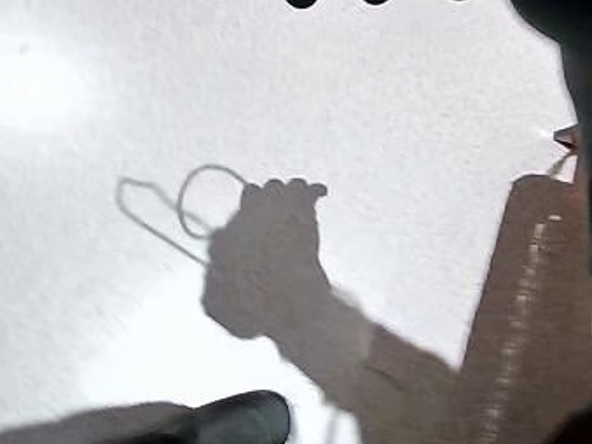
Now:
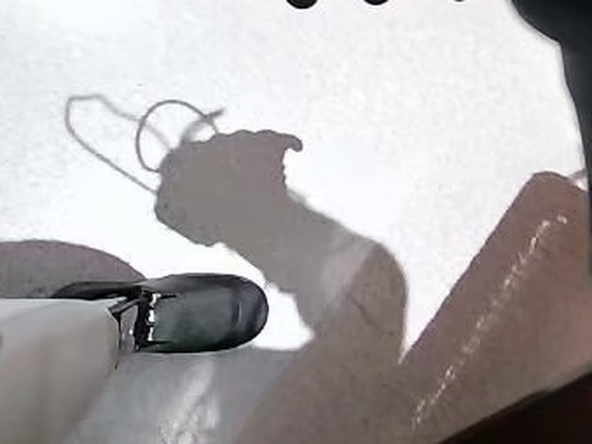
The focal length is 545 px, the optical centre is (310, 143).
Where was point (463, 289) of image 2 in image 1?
[482, 321]
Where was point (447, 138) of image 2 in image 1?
[417, 175]
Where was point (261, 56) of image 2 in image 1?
[211, 155]
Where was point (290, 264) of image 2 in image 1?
[302, 353]
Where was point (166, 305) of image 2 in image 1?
out of view
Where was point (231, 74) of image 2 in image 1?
[187, 181]
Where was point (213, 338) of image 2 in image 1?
out of view
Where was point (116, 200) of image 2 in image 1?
[106, 346]
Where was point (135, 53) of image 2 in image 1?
[86, 192]
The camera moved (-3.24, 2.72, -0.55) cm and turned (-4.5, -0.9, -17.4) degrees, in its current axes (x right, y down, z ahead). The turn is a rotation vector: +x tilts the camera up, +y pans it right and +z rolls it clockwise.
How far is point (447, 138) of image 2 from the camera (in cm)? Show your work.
In image 1: (417, 175)
Lens distortion: small
Without the rotation = (417, 175) rotated by (4.5, 0.9, 17.4) degrees = (417, 165)
Parallax in x = 417 - 447 = -30 px
Pixels from centre = 417 - 310 = 107 px
Depth = (focal length × move right - pixels from centre × move ahead) / parallax = (545 × (-3.24) - 107 × (-0.55)) / (-30) = (-1765.8 - (-58.85)) / (-30) = -1706.95 / (-30) = 56.9 cm
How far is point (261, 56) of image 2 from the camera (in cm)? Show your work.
In image 1: (211, 155)
Lens distortion: small
Without the rotation = (211, 155) rotated by (4.5, 0.9, 17.4) degrees = (227, 84)
Parallax in x = 227 - 261 = -34 px
Pixels from centre = 227 - 310 = -83 px
Depth = (focal length × move right - pixels from centre × move ahead) / parallax = (545 × (-3.24) - (-83) × (-0.55)) / (-34) = (-1765.8 - 45.65) / (-34) = -1811.45 / (-34) = 53.3 cm
